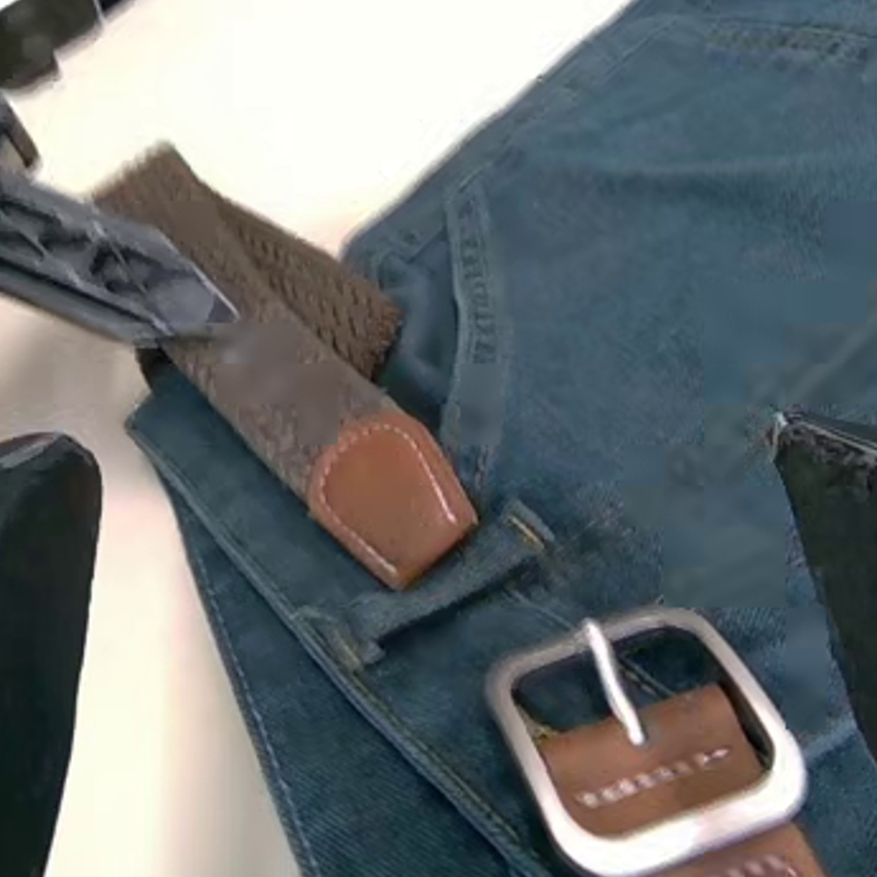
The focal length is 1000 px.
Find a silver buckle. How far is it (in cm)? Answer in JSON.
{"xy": [618, 860], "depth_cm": 14.2}
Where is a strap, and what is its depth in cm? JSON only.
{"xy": [291, 372], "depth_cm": 23.8}
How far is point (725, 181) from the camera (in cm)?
27.7
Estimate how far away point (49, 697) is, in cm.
7.9
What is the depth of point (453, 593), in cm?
20.5
